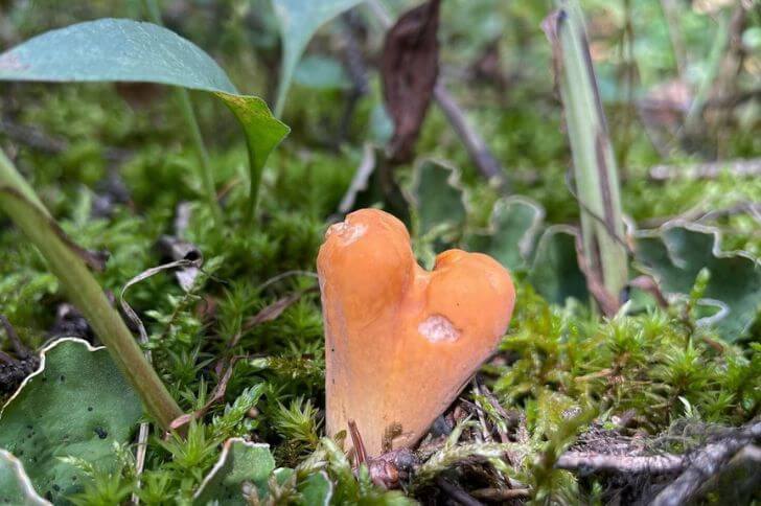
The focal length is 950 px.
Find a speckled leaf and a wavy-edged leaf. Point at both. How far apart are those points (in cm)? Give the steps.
Speckled leaf: at (557, 267), depth ≈ 27.5 cm
Wavy-edged leaf: at (510, 232), depth ≈ 28.8 cm
Difference across the image ≈ 1.6 cm
Depth difference = 28.8 − 27.5 = 1.3 cm
Straight-line distance = √(difference across the image² + depth difference²) = √(1.6² + 1.3²) = 2.1 cm
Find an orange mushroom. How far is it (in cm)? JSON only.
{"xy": [402, 328], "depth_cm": 20.3}
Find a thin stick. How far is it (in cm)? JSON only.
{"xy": [621, 463], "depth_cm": 20.3}
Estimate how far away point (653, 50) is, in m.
0.40
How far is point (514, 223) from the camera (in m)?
0.29
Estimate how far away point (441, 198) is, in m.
0.31
